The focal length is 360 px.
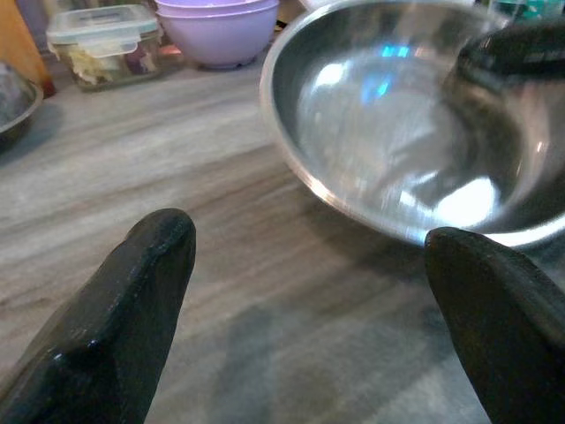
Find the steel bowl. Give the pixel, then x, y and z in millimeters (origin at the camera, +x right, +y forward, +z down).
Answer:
(398,132), at (59, 188, -41)

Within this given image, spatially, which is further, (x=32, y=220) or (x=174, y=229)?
(x=32, y=220)

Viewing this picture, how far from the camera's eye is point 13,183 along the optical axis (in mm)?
229

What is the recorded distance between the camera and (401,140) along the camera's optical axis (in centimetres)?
18.6

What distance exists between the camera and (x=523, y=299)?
0.064m

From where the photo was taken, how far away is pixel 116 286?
2.50 inches

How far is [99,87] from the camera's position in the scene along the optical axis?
0.365 meters

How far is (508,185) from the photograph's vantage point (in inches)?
6.71

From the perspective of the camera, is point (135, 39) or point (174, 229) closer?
point (174, 229)

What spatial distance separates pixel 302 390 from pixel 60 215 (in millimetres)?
165

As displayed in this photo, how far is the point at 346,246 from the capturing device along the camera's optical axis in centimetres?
16.7

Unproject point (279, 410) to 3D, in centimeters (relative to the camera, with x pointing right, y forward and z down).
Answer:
(-0.2, 11.3, 6.3)

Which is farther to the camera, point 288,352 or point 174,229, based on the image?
point 288,352

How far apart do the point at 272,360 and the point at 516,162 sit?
149mm

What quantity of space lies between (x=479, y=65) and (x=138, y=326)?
20.3 cm

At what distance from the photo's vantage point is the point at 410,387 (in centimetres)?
11.6

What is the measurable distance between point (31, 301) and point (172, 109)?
0.655ft

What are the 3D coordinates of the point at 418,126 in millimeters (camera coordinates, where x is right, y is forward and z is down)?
(70, 191, -45)
